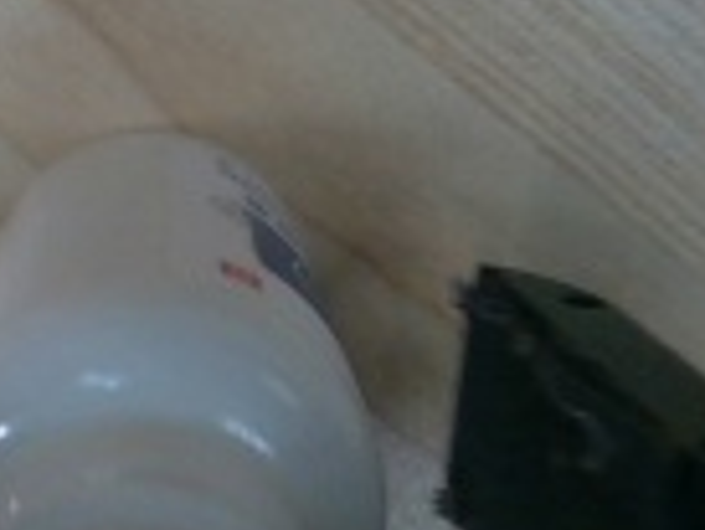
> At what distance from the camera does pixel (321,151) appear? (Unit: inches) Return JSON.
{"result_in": 4}
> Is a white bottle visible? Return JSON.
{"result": true}
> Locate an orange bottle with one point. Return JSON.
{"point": null}
